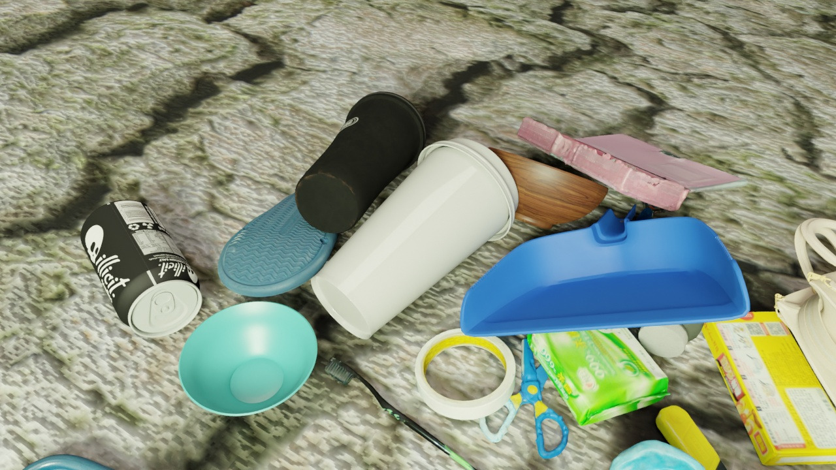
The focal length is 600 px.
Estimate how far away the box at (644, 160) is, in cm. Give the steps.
Edge pixels: (522, 119), (710, 189)
Physical span parallel to the image plane ≈ 24.5 cm
Span in the image = √((710 - 522)² + (189 - 119)²) = 201 px
Distance from the camera = focal length × physical span / span in the image = 600 × 24.5 / 201 = 73.1 cm
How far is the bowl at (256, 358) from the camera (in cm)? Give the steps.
Edge pixels: (179, 358), (316, 358)
Physical span parallel to the image plane ≈ 12.7 cm
Span in the image = 316 - 179 = 137 px
Distance from the camera = focal length × physical span / span in the image = 600 × 12.7 / 137 = 55.6 cm
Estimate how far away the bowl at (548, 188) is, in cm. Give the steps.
Edge pixels: (490, 149), (607, 190)
Physical span parallel to the image plane ≈ 14.7 cm
Span in the image = √((607 - 490)² + (190 - 149)²) = 124 px
Distance from the camera = focal length × physical span / span in the image = 600 × 14.7 / 124 = 71.1 cm
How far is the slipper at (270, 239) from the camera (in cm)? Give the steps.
Edge pixels: (233, 291), (310, 225)
Physical span parallel to the image plane ≈ 11.2 cm
Span in the image = √((310 - 233)² + (291 - 225)²) = 101 px
Distance from the camera = focal length × physical span / span in the image = 600 × 11.2 / 101 = 66.5 cm
